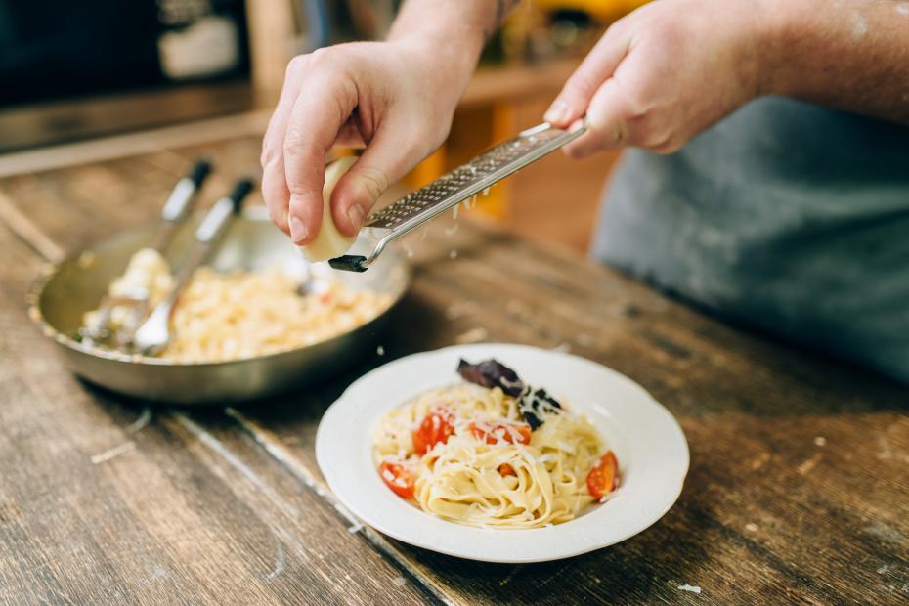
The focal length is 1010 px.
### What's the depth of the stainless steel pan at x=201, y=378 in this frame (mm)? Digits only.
704

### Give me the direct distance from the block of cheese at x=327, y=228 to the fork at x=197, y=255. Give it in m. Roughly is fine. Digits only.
0.28

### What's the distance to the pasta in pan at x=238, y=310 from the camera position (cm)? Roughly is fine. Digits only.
85

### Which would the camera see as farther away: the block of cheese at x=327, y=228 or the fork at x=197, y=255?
fork

